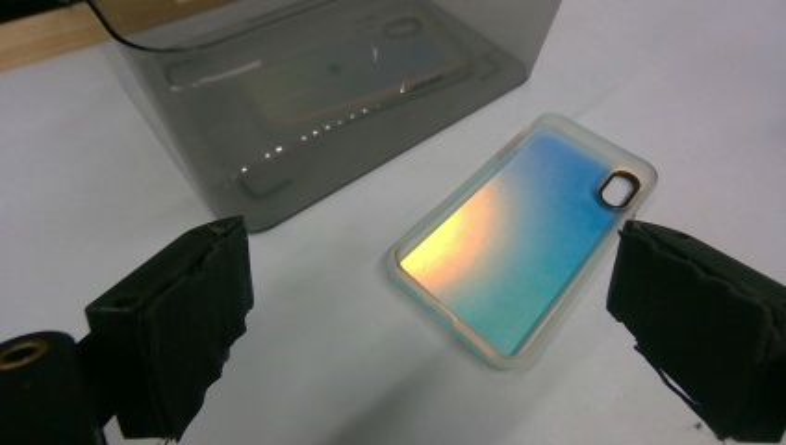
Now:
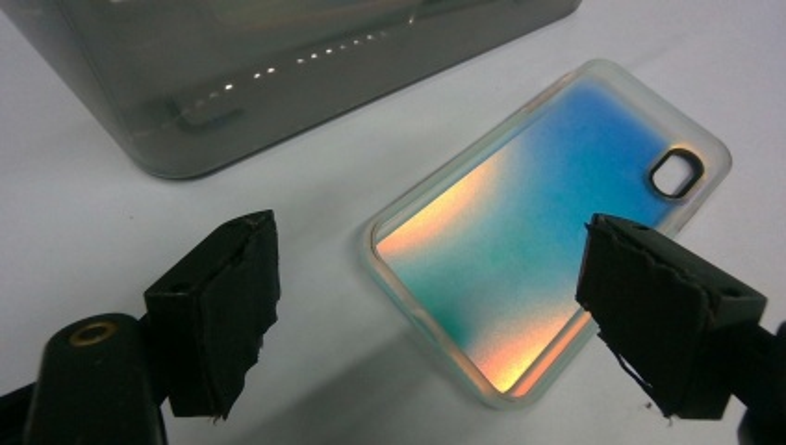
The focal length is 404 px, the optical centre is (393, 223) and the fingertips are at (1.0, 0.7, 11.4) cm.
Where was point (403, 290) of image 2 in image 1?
[424, 291]
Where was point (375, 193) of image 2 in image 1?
[395, 226]
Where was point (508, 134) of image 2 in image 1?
[489, 174]
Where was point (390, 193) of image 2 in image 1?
[406, 225]
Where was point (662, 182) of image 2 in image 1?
[609, 197]
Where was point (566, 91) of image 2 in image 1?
[527, 139]
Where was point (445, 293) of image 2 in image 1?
[456, 290]
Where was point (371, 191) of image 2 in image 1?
[392, 225]
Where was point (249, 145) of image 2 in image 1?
[299, 202]
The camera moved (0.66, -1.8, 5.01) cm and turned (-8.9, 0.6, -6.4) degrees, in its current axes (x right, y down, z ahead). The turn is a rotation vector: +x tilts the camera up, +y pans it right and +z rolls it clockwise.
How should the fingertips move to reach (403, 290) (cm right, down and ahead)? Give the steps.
In image 1: (424, 291)
Lens distortion: small
With the camera's turn undone = (424, 291) rotated by (8.9, -0.6, 6.4) degrees = (415, 230)
Parallax in y = 230 - 290 = -60 px
Pixels from centre = 230 - 223 = 7 px
Depth = (focal length · move down - pixels from centre · move ahead) / parallax = (404 · (-1.8) - 7 · 5.01) / (-60) = (-727.2 - 35.07) / (-60) = -762.27 / (-60) = 12.7 cm
Right of the camera = (x - centre x) · depth / focal length = (403 - 393) · 12.7 / 404 = 0.3 cm
Down from the camera = (y - centre y) · depth / focal length = (290 - 223) · 12.7 / 404 = 2.1 cm
Offset = (right, down, depth) - fingertips = (0.3, 2.1, 12.7) - (1.0, 0.7, 11.4) = (-0.7, 1.4, 1.3) cm
Would closing now pinch that exact spot? maybe
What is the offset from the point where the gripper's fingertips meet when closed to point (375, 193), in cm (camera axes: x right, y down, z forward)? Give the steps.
In image 1: (395, 226)
Lens distortion: small
With the camera's turn undone = (395, 226) rotated by (8.9, -0.6, 6.4) degrees = (394, 163)
Parallax in y = 163 - 193 = -30 px
Pixels from centre = 163 - 223 = -60 px
Depth = (focal length · move down - pixels from centre · move ahead) / parallax = (404 · (-1.8) - (-60) · 5.01) / (-30) = (-727.2 - (-300.6)) / (-30) = -426.6 / (-30) = 14.2 cm
Right of the camera = (x - centre x) · depth / focal length = (375 - 393) · 14.2 / 404 = -0.6 cm
Down from the camera = (y - centre y) · depth / focal length = (193 - 223) · 14.2 / 404 = -1.1 cm
Offset = (right, down, depth) - fingertips = (-0.6, -1.1, 14.2) - (1.0, 0.7, 11.4) = (-1.6, -1.8, 2.8) cm
Would closing now pinch that exact spot? no
